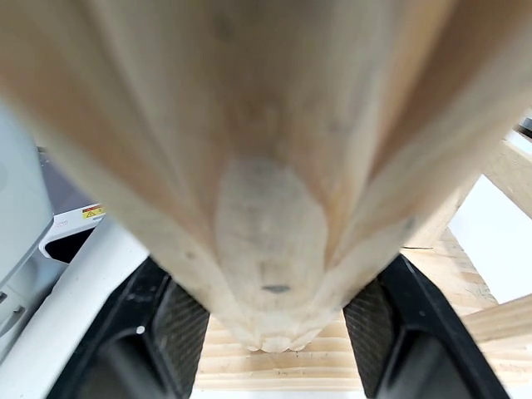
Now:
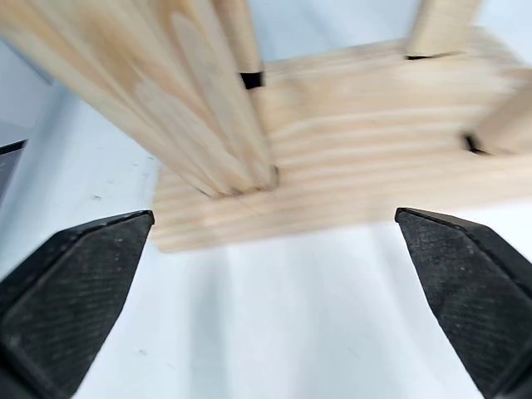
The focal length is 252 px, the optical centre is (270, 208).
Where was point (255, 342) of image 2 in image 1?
out of view
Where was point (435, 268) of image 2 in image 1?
on the gripper
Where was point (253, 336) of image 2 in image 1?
out of view
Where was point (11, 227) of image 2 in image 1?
[92, 256]
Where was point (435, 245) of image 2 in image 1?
on the gripper
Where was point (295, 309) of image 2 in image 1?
out of view
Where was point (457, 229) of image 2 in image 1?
on the gripper
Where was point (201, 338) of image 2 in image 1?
out of view
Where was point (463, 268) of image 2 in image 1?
on the gripper
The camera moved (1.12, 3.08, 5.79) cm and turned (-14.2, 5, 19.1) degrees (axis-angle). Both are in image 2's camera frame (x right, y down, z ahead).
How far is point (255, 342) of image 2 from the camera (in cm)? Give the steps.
Same point in image 1: out of view, so can't triangulate
Depth by eye: about 12.4 cm
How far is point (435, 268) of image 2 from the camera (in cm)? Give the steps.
Same point in image 1: it moves with the camera, so can't triangulate
Depth by eye: about 7.6 cm
